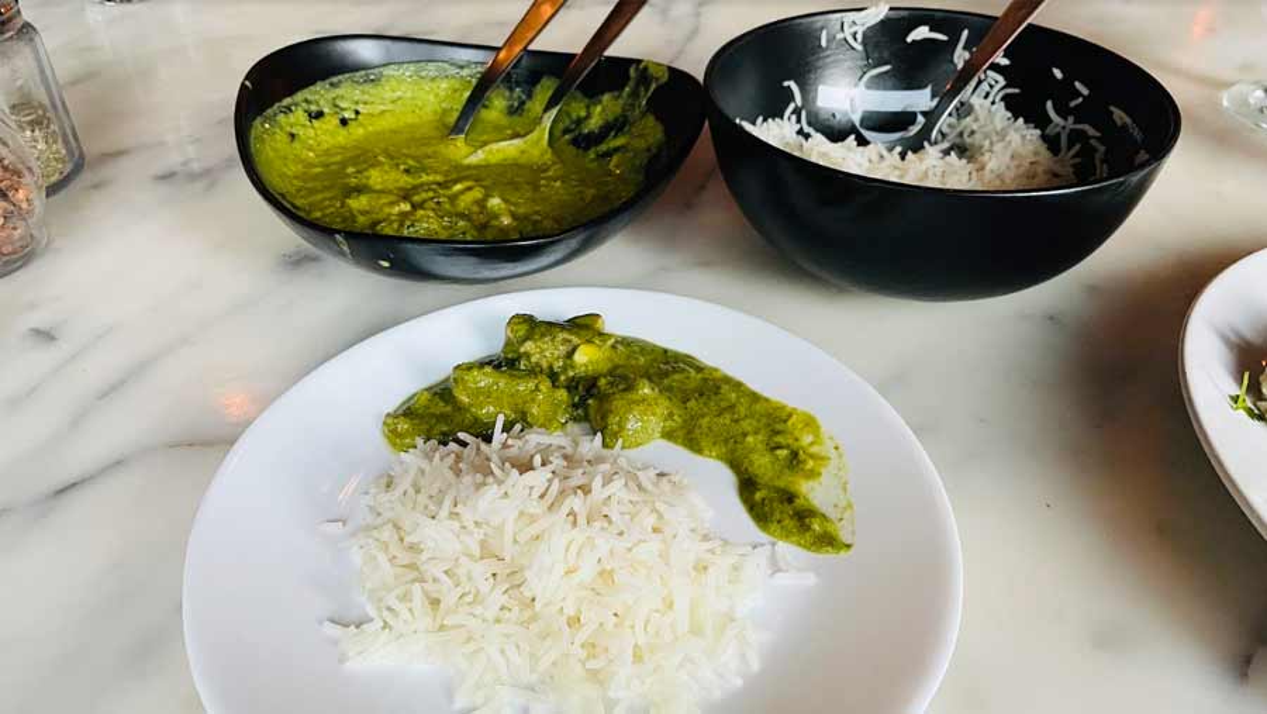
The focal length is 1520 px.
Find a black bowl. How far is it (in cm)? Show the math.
Position in the image: (928, 216)
Edge pixels: (713, 140), (1156, 173)
Size in the image = √((1156 − 713)² + (173 − 140)²) = 444 px
Physical size ≈ 17.3 cm
Depth = focal length × physical size ÷ size in the image = 1520 × 17.3 ÷ 444 = 59.2 cm
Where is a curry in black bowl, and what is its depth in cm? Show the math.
Position in the image: (476, 183)
Edge pixels: (240, 145), (683, 158)
Size in the image = √((683 − 240)² + (158 − 145)²) = 443 px
Physical size ≈ 20.2 cm
Depth = focal length × physical size ÷ size in the image = 1520 × 20.2 ÷ 443 = 69.3 cm
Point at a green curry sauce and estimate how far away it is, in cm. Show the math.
Position in the image: (637, 413)
Edge pixels: (459, 366), (835, 459)
Size in the image = √((835 − 459)² + (459 − 366)²) = 387 px
Physical size ≈ 14.5 cm
Depth = focal length × physical size ÷ size in the image = 1520 × 14.5 ÷ 387 = 57.0 cm
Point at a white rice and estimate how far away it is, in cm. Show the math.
Position in the image: (938, 162)
Edge pixels: (741, 123), (1073, 165)
Size in the image = √((1073 − 741)² + (165 − 123)²) = 335 px
Physical size ≈ 14.6 cm
Depth = focal length × physical size ÷ size in the image = 1520 × 14.6 ÷ 335 = 66.2 cm
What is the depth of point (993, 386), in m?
0.608
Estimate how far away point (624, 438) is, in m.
0.562
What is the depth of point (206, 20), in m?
0.895
